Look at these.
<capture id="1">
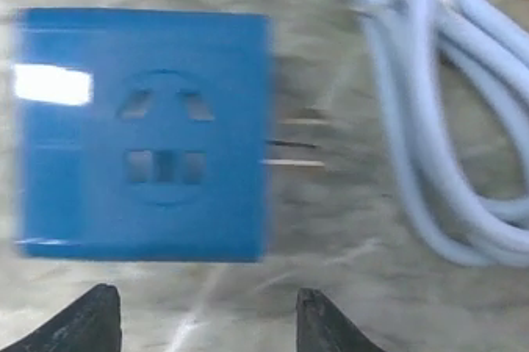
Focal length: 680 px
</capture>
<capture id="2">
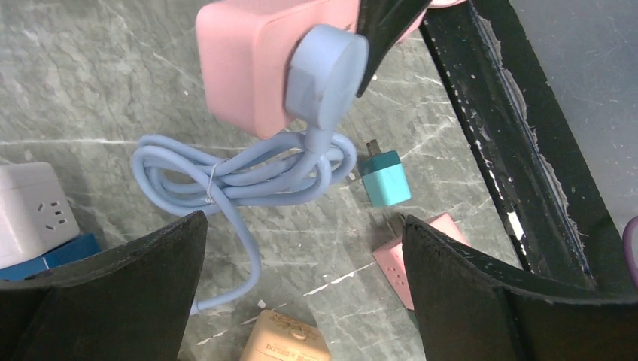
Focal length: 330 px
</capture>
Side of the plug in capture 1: left.
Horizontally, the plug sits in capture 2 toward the left.
